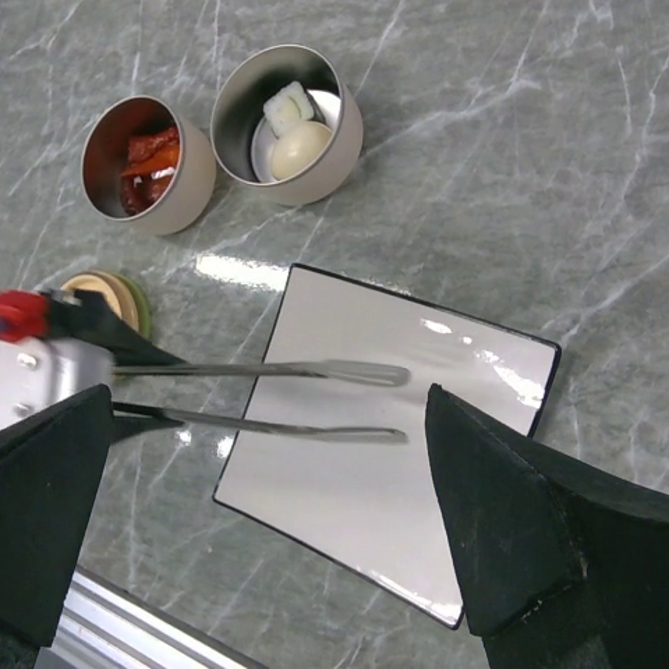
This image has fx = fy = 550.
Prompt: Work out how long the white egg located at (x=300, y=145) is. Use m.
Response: The longest visible dimension of the white egg located at (x=300, y=145) is 0.06 m.

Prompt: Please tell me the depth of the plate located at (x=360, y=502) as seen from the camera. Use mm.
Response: The plate located at (x=360, y=502) is at a depth of 427 mm.

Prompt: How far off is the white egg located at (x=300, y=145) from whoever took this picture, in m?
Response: Looking through the camera, the white egg located at (x=300, y=145) is about 0.44 m away.

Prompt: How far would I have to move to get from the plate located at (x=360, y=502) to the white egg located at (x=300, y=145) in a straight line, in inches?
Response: Going straight from the plate located at (x=360, y=502) to the white egg located at (x=300, y=145) covers 11 in.

